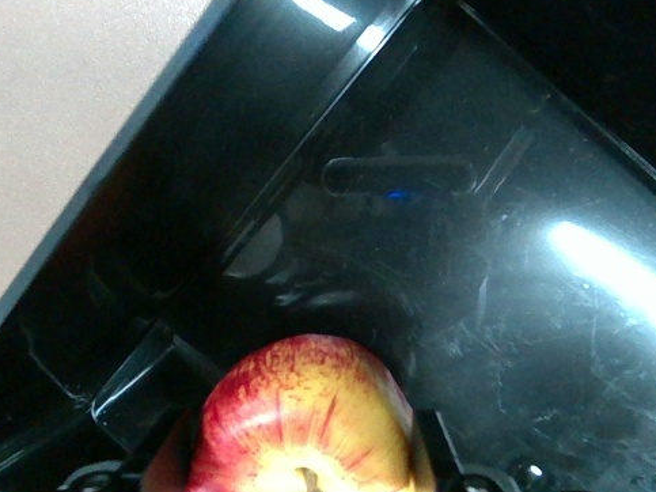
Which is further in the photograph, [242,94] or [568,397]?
[568,397]

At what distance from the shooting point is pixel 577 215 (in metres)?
0.184

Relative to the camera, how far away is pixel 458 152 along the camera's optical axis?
0.188 meters

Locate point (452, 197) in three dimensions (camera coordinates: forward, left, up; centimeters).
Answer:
(19.0, -4.5, 1.7)

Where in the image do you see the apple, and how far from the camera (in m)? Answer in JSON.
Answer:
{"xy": [302, 457], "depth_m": 0.139}

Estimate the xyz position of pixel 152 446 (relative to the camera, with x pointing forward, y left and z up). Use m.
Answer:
(0.135, 0.045, -0.052)

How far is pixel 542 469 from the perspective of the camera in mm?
197

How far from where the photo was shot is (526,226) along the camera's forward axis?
18.7 centimetres

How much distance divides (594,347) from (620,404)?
0.078 ft

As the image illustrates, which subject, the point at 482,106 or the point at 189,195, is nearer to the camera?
the point at 189,195

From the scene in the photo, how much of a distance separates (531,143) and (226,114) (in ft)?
0.363

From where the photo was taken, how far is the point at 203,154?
0.135 metres

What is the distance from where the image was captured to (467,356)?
7.73 inches

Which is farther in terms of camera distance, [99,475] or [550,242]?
[550,242]

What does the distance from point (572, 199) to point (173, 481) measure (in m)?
0.157

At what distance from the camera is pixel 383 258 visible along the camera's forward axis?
7.74 inches

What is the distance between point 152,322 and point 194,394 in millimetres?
34

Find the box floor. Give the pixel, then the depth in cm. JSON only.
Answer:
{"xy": [534, 320], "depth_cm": 19.1}

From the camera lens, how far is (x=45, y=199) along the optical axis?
21.6 cm
